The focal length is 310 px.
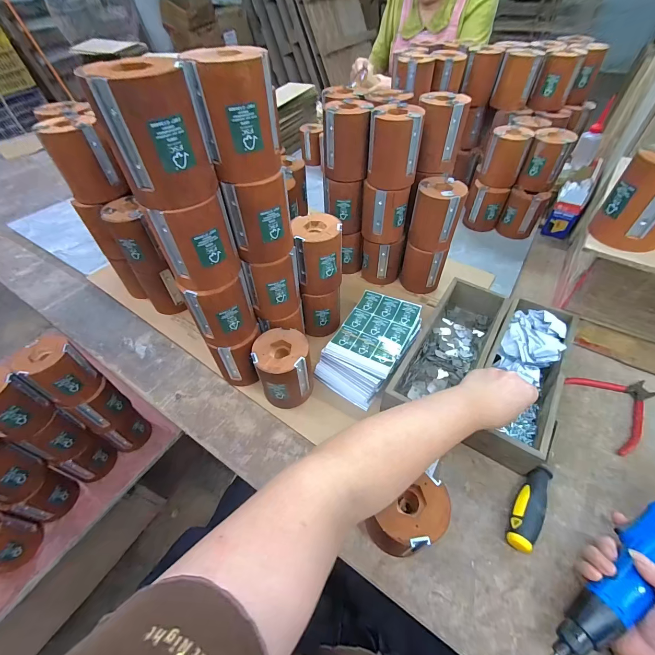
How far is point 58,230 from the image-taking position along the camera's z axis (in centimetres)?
81.2

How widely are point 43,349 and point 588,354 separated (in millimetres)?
916

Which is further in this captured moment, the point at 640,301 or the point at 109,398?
the point at 109,398

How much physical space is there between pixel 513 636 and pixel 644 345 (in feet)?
1.480

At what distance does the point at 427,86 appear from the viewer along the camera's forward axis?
693mm

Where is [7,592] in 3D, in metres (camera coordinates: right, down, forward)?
(-0.552, 0.458, 0.541)

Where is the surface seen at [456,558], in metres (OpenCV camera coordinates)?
(0.150, 0.269, 0.365)

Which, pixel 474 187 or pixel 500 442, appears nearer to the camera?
pixel 500 442

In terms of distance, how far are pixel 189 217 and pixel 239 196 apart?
0.204ft

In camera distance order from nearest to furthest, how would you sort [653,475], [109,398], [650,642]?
[650,642] → [653,475] → [109,398]

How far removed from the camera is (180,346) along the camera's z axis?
22.45 inches

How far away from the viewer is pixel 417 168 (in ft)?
1.724

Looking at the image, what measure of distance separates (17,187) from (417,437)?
1.492m

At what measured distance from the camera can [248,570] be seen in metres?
0.165

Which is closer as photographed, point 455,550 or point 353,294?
point 455,550

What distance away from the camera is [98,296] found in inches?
26.22

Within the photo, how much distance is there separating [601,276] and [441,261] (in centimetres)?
23.2

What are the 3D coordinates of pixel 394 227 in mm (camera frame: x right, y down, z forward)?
(120, -179, 562)

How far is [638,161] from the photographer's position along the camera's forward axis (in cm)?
35.7

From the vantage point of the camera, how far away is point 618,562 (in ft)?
1.029

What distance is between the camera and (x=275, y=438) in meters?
0.461

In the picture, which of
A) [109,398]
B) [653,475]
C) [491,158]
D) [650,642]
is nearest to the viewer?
[650,642]

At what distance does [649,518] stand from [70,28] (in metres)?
2.679
